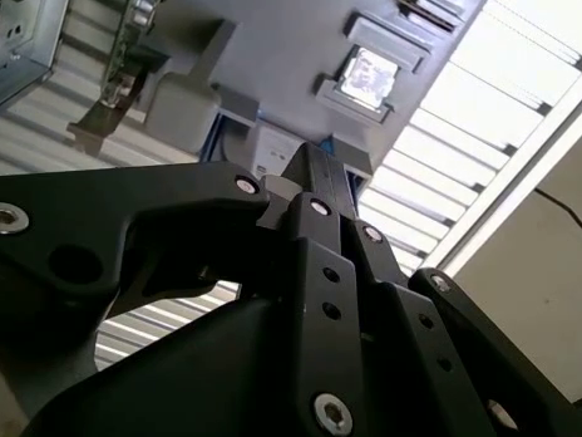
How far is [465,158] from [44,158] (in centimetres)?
33.9

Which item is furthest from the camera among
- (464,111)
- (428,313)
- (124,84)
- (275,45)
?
(464,111)

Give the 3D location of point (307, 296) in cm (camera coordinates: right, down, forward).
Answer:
(0.3, 1.3, 8.2)

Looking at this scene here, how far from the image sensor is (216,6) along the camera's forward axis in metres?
0.322

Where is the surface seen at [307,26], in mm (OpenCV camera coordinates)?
(12, -129, 328)

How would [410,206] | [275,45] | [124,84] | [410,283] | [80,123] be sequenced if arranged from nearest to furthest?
[410,283], [80,123], [124,84], [275,45], [410,206]

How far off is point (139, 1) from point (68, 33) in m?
0.114

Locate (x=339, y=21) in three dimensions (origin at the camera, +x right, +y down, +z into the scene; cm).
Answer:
(3.3, -13.2, 32.6)

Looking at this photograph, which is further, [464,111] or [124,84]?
[464,111]

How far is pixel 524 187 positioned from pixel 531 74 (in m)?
0.097

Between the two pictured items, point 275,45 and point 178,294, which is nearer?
point 178,294

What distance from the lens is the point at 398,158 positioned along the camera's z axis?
39.2 centimetres

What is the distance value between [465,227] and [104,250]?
39.8 cm

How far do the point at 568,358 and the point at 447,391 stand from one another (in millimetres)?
1946

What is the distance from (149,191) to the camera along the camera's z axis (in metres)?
0.091

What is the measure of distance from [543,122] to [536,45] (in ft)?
0.203

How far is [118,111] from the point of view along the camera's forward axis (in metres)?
0.282

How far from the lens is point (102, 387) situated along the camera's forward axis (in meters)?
0.060

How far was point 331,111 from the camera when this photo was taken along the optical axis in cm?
36.2

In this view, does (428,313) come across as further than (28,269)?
Yes

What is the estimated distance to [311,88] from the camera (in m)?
0.353

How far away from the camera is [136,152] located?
39.5cm

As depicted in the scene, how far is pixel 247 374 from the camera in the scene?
2.86 inches
